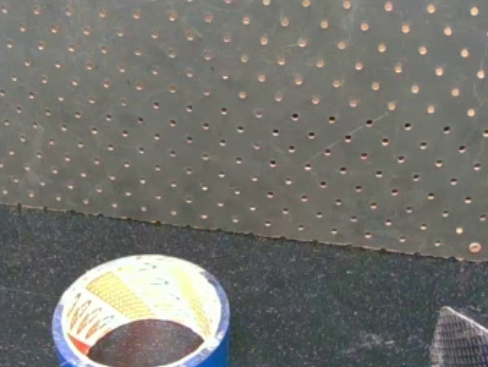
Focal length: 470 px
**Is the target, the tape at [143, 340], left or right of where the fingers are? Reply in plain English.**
The side of the gripper that the tape at [143, 340] is on is the left.

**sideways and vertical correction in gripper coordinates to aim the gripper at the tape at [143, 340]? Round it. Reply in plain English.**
To line the gripper up with the tape at [143, 340] in its own frame, it should move 5 centimetres to the left and 16 centimetres down.

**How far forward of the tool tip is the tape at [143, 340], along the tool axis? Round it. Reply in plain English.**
The gripper's remaining advance to be level with the tape at [143, 340] is 14 centimetres.

